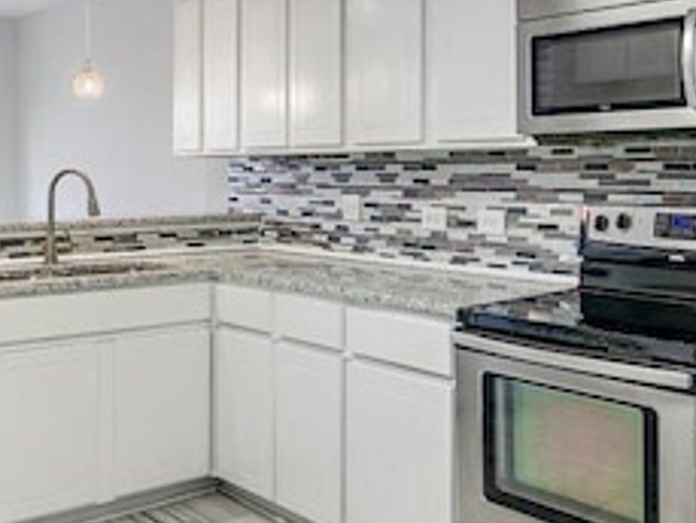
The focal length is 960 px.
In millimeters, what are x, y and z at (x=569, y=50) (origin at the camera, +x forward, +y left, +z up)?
(2718, -651, 617)

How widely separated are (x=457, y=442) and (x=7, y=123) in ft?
18.5

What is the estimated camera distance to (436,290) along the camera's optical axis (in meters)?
3.07

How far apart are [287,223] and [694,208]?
220 cm

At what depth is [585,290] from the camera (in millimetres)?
2994

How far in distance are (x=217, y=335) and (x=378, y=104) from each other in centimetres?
111

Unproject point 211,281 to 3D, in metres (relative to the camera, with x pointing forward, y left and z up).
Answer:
(3.80, 0.52, -0.07)

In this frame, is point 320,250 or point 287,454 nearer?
point 287,454

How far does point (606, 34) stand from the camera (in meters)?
2.62

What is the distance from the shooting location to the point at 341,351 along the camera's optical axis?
125 inches

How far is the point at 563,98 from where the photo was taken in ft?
9.01

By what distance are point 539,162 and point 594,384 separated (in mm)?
1156

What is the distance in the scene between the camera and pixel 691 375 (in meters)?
2.10

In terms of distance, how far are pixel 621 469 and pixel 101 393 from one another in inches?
78.0

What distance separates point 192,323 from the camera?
3.76m

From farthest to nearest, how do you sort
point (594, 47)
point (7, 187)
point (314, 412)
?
point (7, 187)
point (314, 412)
point (594, 47)

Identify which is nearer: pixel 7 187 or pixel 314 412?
pixel 314 412

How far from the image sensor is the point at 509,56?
2.96m

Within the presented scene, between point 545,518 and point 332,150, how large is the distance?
1.75m

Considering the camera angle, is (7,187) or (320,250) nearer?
(320,250)

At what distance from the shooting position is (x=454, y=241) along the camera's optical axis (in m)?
3.61

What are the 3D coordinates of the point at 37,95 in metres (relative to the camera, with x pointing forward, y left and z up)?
(7.09, 2.24, 1.22)

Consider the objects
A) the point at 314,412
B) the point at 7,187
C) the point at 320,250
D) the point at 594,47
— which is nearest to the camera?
the point at 594,47
